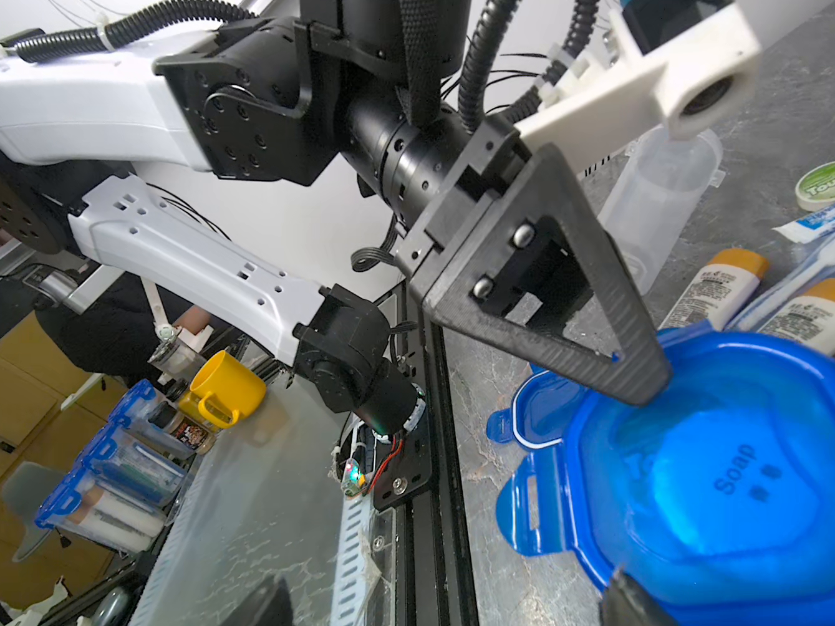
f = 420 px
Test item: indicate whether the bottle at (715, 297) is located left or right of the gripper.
Right.

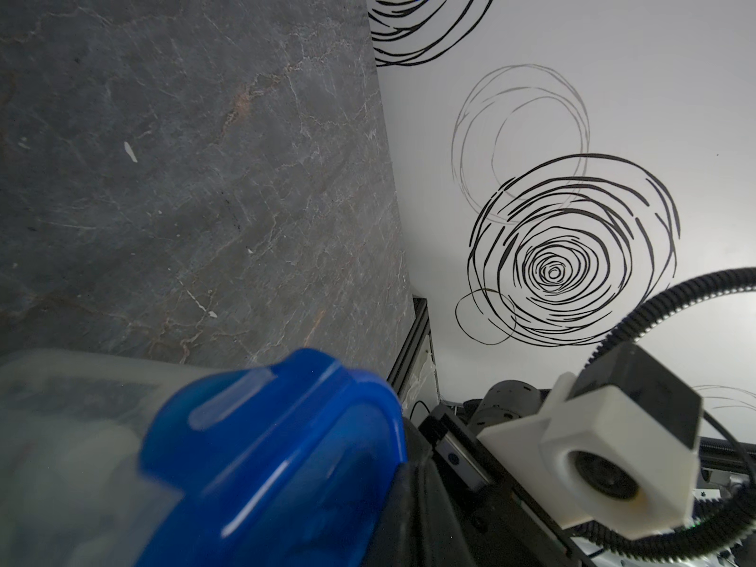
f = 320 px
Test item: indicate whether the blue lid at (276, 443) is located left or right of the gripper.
Left.

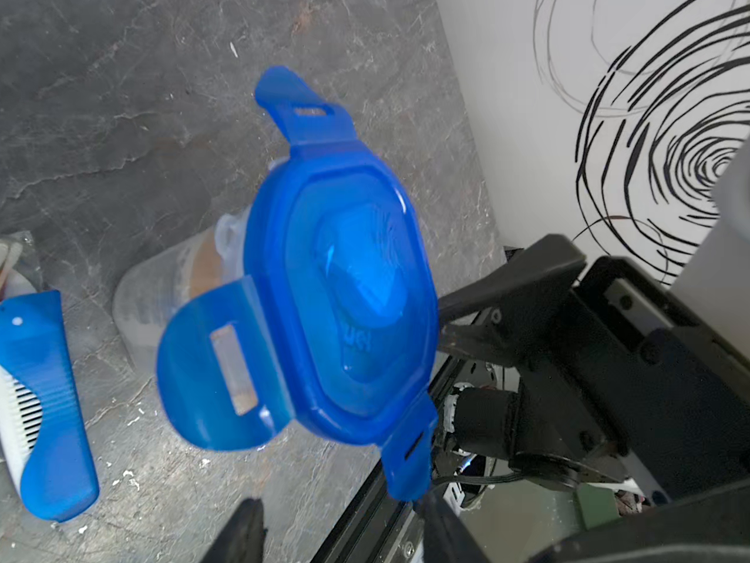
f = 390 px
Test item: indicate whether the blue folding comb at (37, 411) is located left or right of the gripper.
Left.

